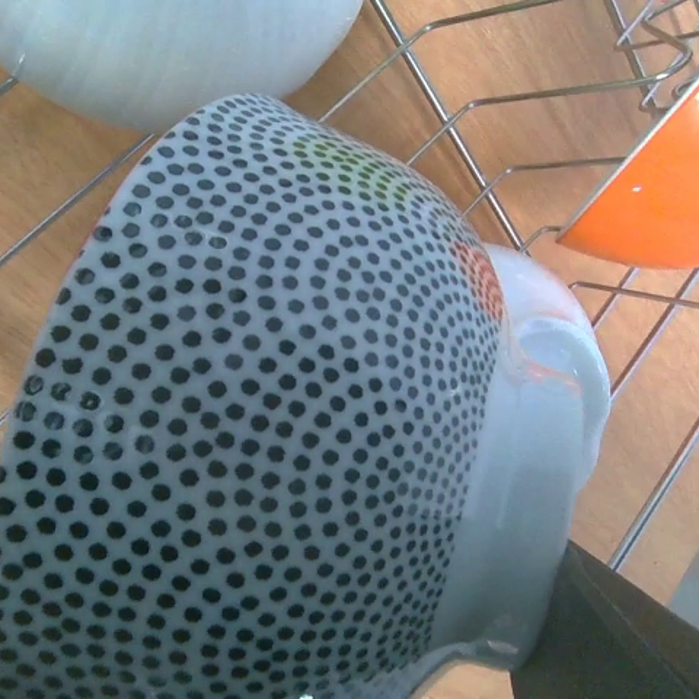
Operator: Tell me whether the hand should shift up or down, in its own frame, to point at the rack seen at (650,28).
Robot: It's up.
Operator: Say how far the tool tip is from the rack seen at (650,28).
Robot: Close to 0.33 m.
